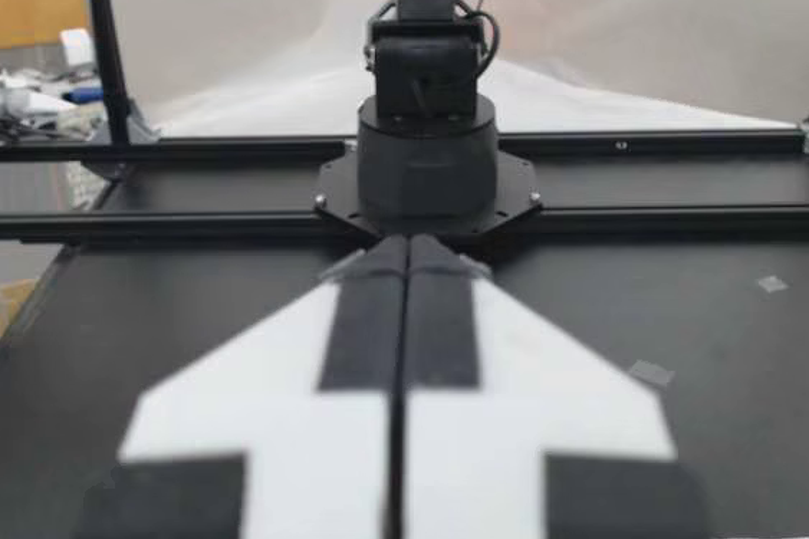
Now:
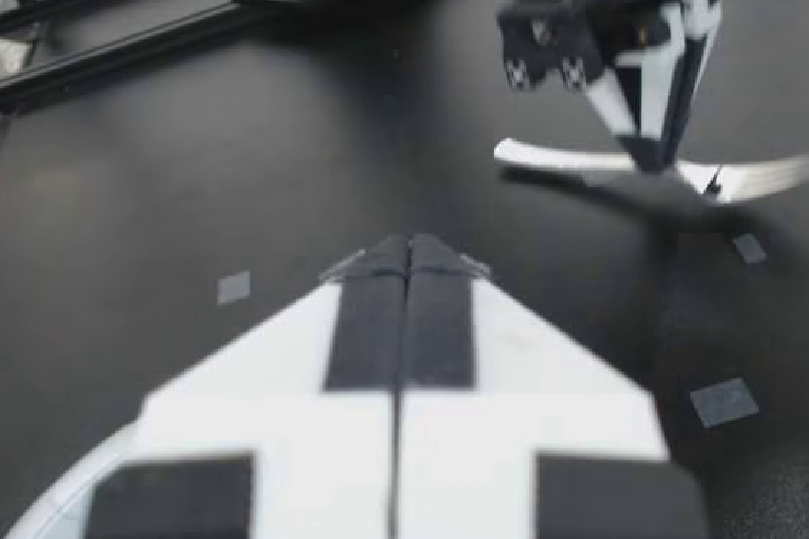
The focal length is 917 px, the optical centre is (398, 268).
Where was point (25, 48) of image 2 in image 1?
[103, 182]
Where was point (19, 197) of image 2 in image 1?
[62, 339]
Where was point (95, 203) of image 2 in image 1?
[135, 371]
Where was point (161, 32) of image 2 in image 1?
[240, 218]
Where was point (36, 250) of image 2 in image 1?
[66, 402]
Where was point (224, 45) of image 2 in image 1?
[295, 249]
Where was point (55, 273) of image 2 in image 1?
[78, 434]
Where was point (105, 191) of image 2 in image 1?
[148, 362]
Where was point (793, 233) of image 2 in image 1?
out of view
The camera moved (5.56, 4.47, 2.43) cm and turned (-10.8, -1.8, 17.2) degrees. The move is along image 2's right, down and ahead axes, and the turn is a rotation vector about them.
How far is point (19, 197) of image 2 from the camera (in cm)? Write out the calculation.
In image 1: (62, 339)
Lens distortion: small
Without the rotation = (62, 339) rotated by (10.8, 1.8, -17.2) degrees = (106, 259)
Parallax in x = 106 - 19 = 87 px
Pixels from centre = 106 - 398 = -292 px
Depth = (focal length · move right - pixels from centre · move ahead) / parallax = (917 · 5.56 - (-292) · 2.43) / 87 = (5098.52 - (-709.56)) / 87 = 5808.08 / 87 = 66.8 cm
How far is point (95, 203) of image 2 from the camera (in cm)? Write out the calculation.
In image 1: (135, 371)
Lens distortion: small
Without the rotation = (135, 371) rotated by (10.8, 1.8, -17.2) degrees = (184, 268)
Parallax in x = 184 - 95 = 89 px
Pixels from centre = 184 - 398 = -214 px
Depth = (focal length · move right - pixels from centre · move ahead) / parallax = (917 · 5.56 - (-214) · 2.43) / 89 = (5098.52 - (-520.02)) / 89 = 5618.54 / 89 = 63.1 cm
